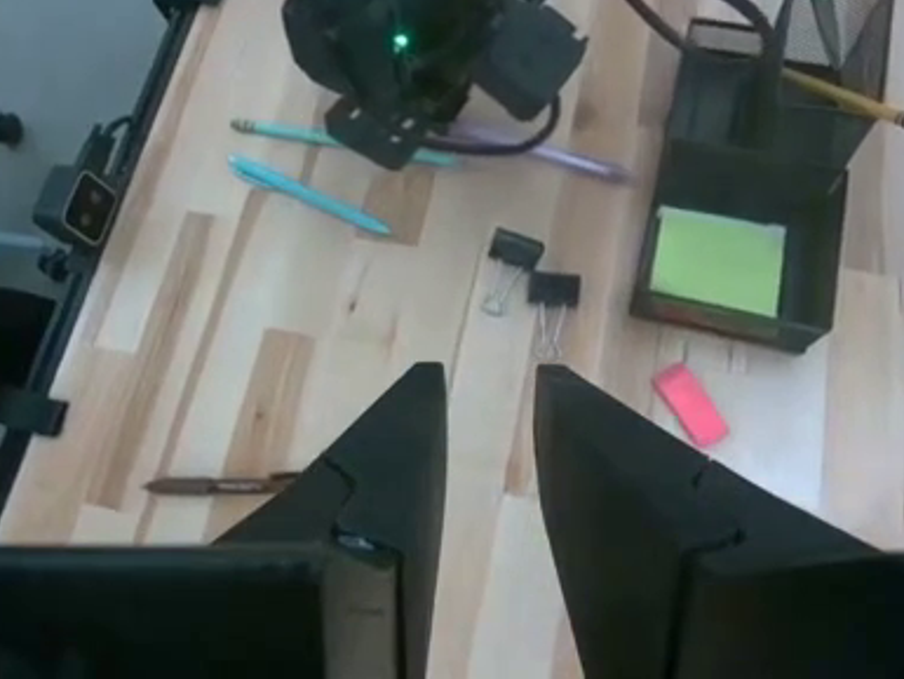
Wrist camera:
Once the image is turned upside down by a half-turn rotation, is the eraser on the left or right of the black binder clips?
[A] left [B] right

A

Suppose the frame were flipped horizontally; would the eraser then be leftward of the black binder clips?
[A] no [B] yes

B

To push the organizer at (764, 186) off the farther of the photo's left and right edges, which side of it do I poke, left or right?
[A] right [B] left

A

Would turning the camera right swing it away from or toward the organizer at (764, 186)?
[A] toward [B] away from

A

